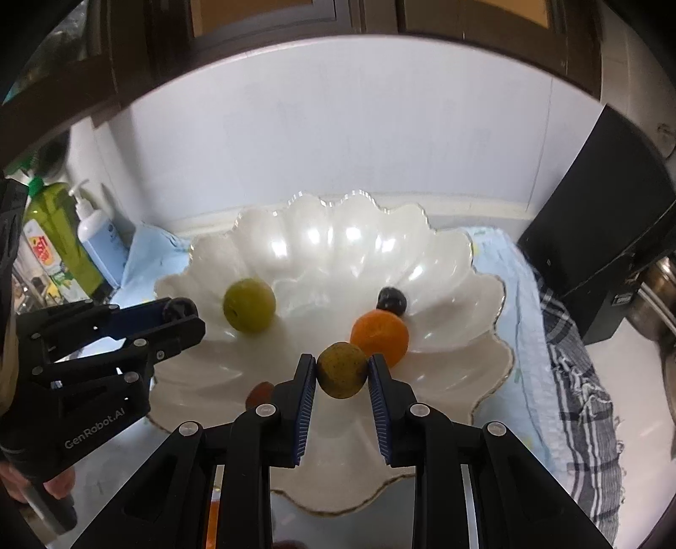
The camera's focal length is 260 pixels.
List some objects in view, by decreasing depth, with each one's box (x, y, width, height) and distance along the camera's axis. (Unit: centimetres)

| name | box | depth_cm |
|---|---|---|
| light blue cloth | [81, 224, 108, 132] | 31.2 |
| white scalloped bowl | [150, 191, 362, 323] | 27.8 |
| dark purple fruit | [376, 287, 31, 30] | 21.9 |
| green round fruit | [223, 278, 53, 56] | 20.5 |
| orange fruit | [350, 309, 59, 59] | 18.1 |
| light blue cloth | [465, 227, 106, 260] | 16.1 |
| dark purple fruit | [162, 297, 36, 26] | 14.0 |
| green round fruit | [317, 342, 51, 57] | 11.4 |

